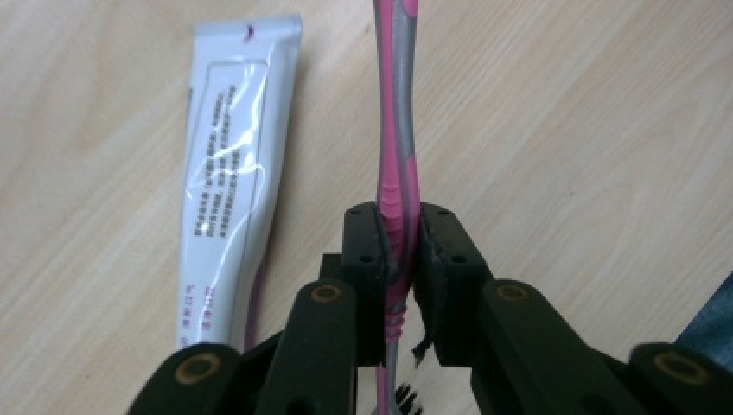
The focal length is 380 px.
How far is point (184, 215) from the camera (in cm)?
12.8
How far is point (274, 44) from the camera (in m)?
0.13
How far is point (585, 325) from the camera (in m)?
0.16
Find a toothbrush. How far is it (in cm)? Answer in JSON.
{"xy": [395, 45], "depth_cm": 7.2}
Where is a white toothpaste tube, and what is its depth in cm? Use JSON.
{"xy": [246, 51], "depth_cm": 13.1}
